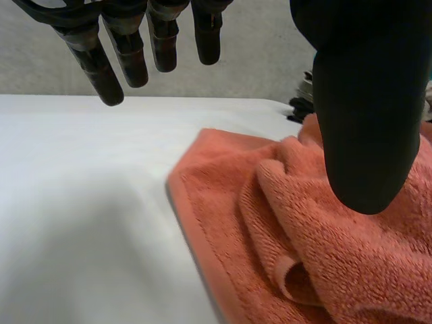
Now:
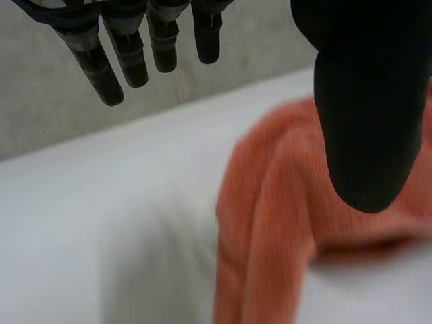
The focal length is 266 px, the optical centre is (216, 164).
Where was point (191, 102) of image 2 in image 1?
[79, 88]
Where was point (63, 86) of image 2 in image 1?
out of view
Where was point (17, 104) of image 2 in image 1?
out of view
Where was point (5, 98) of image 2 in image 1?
out of view
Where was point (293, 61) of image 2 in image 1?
[210, 81]
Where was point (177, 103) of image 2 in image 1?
[58, 84]
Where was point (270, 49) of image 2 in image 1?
[188, 60]
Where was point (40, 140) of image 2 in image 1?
out of view
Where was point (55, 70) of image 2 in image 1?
out of view
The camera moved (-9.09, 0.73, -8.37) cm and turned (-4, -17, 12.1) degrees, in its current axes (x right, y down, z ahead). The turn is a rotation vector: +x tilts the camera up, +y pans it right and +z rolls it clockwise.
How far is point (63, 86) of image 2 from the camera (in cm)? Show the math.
Same point in image 1: out of view, so can't triangulate
Depth ≈ 60.9 cm
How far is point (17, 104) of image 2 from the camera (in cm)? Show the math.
Same point in image 1: out of view, so can't triangulate
Depth ≈ 58.5 cm
